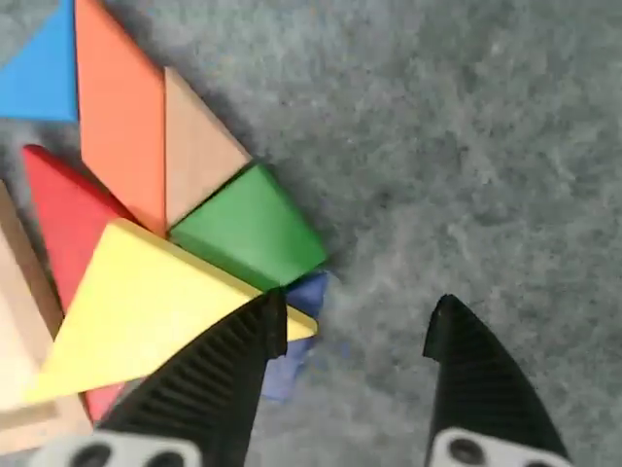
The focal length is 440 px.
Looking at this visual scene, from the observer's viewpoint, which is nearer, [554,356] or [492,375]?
[492,375]

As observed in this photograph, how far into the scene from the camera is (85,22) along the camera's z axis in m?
0.130

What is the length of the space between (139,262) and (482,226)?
0.368ft

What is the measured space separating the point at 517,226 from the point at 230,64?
10.6 cm

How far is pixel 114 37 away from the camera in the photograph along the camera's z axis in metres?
0.131

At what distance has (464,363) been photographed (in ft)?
0.318

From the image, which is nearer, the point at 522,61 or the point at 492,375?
the point at 492,375

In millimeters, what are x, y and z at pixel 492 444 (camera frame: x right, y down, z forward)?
(30, 35, 73)

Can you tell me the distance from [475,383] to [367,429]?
8.8cm

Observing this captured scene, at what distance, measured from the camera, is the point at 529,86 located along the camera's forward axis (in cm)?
13.6

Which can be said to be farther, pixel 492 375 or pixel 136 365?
pixel 136 365

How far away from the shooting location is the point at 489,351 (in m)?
0.101

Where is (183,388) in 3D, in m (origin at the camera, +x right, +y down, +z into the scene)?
(-0.025, 0.032, 0.089)

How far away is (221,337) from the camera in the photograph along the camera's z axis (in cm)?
10.6

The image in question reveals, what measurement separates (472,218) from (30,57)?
0.148m

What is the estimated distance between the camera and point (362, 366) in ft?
0.529

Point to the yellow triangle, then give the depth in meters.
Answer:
(146,312), 0.145 meters

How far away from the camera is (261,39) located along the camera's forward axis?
136mm
